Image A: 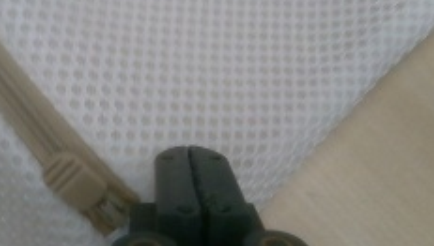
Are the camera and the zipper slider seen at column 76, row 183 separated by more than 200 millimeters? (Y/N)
N
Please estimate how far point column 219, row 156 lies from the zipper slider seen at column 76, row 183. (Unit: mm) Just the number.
34
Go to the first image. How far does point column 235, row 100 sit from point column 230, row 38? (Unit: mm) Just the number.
21
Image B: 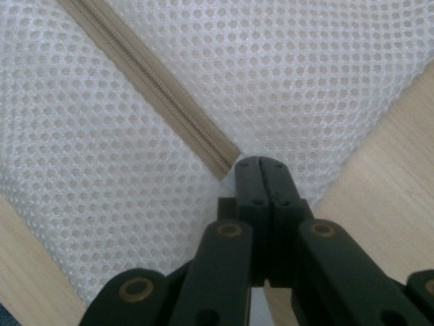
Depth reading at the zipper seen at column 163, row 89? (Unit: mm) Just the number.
114
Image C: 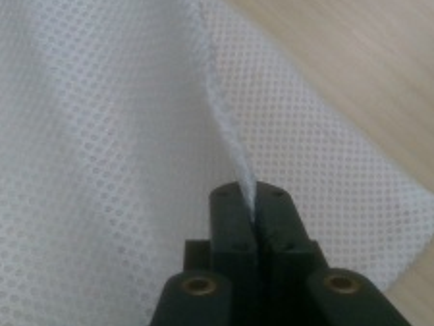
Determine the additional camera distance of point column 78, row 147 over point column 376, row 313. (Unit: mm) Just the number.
92
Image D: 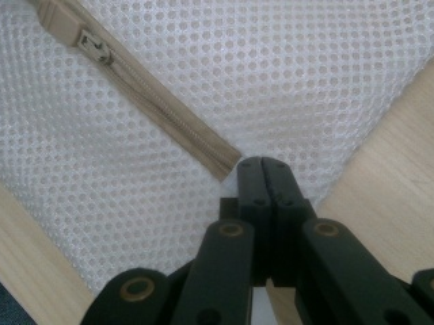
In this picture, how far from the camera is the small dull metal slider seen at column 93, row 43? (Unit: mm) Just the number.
120
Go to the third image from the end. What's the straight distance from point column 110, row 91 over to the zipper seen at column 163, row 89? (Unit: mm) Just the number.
20
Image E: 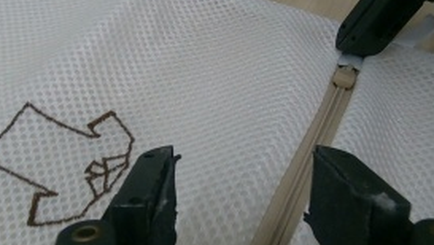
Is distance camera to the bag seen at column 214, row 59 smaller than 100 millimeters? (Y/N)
N
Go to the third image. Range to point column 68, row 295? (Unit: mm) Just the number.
129
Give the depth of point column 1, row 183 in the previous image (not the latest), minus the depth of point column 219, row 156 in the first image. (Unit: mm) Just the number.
36
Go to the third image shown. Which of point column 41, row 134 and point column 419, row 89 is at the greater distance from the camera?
point column 419, row 89
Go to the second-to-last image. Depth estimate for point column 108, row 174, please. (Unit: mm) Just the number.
120
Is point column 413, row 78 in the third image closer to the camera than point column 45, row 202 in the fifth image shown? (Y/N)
N
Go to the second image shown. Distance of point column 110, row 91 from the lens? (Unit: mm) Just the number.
114
